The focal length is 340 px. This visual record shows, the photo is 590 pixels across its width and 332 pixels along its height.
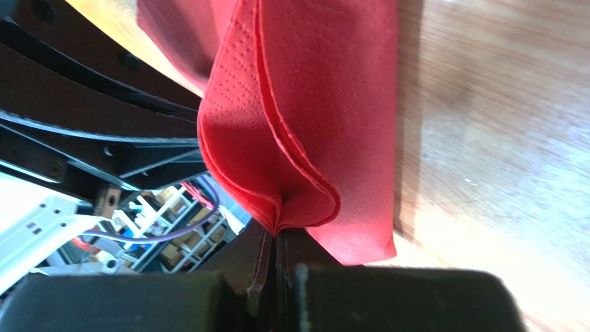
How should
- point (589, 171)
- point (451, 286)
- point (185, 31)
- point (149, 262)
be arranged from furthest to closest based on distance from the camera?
point (149, 262), point (185, 31), point (589, 171), point (451, 286)

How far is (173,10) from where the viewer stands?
5.94 inches

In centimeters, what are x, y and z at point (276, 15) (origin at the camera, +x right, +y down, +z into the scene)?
(-0.4, -3.4, 7.8)

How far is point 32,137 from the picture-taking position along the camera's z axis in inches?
4.64

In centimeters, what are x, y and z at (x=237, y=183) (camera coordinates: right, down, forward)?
(-1.7, 0.5, 10.0)

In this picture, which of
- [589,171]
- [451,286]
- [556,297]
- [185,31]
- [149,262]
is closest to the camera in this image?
[451,286]

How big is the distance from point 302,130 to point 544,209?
6.4 centimetres

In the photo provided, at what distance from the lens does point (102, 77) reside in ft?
0.422

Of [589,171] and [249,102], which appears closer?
[589,171]

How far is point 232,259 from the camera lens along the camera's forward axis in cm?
8.2

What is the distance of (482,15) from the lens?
0.198 ft

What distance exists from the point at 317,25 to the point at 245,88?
0.080 ft

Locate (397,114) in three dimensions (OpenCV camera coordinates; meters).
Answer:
(0.028, -0.014, 0.098)

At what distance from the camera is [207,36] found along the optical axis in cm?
14.8

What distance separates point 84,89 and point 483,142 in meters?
0.131

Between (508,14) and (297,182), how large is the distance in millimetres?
68

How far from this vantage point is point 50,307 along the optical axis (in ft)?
0.099

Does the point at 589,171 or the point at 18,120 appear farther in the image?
the point at 18,120

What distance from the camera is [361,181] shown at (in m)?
0.120

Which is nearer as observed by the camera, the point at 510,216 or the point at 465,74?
the point at 465,74

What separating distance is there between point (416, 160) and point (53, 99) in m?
0.124

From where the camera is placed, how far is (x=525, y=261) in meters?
0.111

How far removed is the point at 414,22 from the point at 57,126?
4.55 inches
